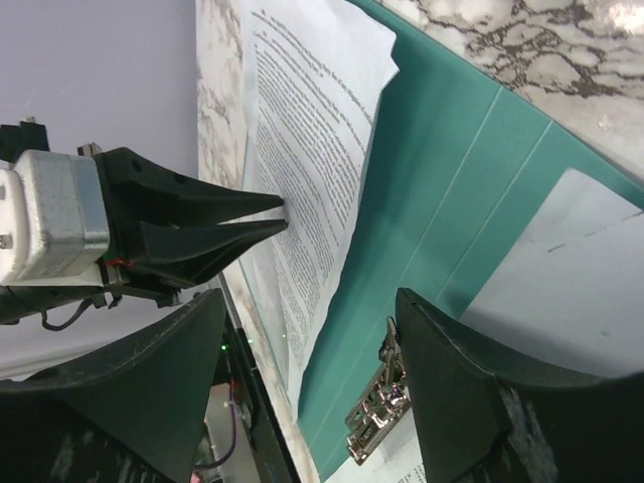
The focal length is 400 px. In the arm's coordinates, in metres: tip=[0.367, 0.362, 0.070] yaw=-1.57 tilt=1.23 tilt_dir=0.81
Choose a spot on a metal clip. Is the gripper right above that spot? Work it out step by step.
Metal clip: at (374, 408)
Where the gripper would land: (411, 280)
Offset right in the picture ≈ -0.006 m
Offset up in the picture ≈ -0.059 m
Picture right, in the arm's axes = (cos(yaw), sin(yaw)) = (cos(-1.57), sin(-1.57)) = (0.001, -1.000)
Picture up, in the arm's axes = (-sin(yaw), cos(yaw)) = (1.000, 0.001)
Move = offset right × picture right + offset up × picture up = -0.006 × (0.001, -1.000) + (-0.059) × (1.000, 0.001) = (-0.059, 0.006) m
Target = tip + move = (0.367, 0.362) + (-0.059, 0.006) = (0.308, 0.368) m
Distance to move = √((-0.059)² + 0.006²) = 0.059 m
Lined up (within 0.02 m)? 0.059 ≥ 0.02, so no
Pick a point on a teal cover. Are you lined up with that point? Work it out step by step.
Teal cover: at (443, 181)
Where the gripper would land: (411, 280)
Offset right in the picture ≈ 0.018 m
Offset up in the picture ≈ 0.042 m
Picture right, in the arm's axes = (cos(yaw), sin(yaw)) = (cos(-1.57), sin(-1.57)) = (0.001, -1.000)
Picture up, in the arm's axes = (-sin(yaw), cos(yaw)) = (1.000, 0.001)
Move = offset right × picture right + offset up × picture up = 0.018 × (0.001, -1.000) + 0.042 × (1.000, 0.001) = (0.042, -0.018) m
Target = tip + move = (0.367, 0.362) + (0.042, -0.018) = (0.409, 0.344) m
Distance to move = √(0.042² + (-0.018)²) = 0.046 m
Lined up (within 0.02 m)? 0.046 ≥ 0.02, so no
